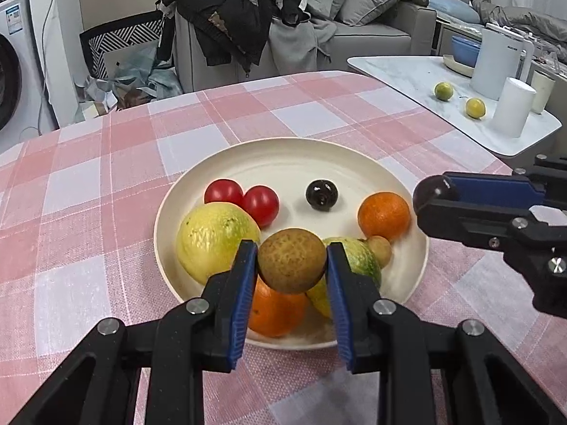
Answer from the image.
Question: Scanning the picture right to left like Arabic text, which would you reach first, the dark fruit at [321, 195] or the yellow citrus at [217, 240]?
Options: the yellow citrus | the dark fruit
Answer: the dark fruit

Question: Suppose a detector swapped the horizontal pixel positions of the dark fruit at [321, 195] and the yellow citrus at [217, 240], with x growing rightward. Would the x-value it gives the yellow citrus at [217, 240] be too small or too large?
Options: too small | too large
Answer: too large

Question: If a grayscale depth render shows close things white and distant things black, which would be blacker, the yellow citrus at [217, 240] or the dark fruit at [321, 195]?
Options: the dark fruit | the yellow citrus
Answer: the dark fruit

